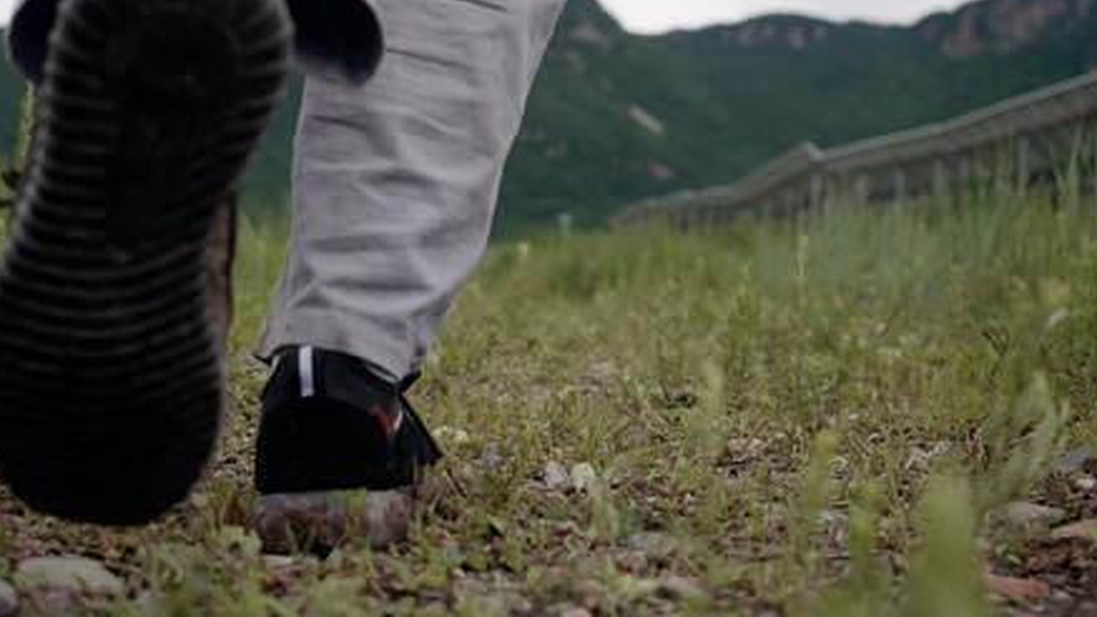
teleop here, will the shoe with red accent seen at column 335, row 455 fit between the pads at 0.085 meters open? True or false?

False

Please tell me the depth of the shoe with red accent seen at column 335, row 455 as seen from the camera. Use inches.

About 47.2 inches

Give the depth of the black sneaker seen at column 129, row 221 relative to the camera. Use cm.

About 97.5 centimeters

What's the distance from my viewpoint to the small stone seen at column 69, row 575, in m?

About 1.113 meters

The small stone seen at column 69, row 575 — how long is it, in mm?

About 56 millimeters

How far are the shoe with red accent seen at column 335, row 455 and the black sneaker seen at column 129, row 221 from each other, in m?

About 0.272 meters

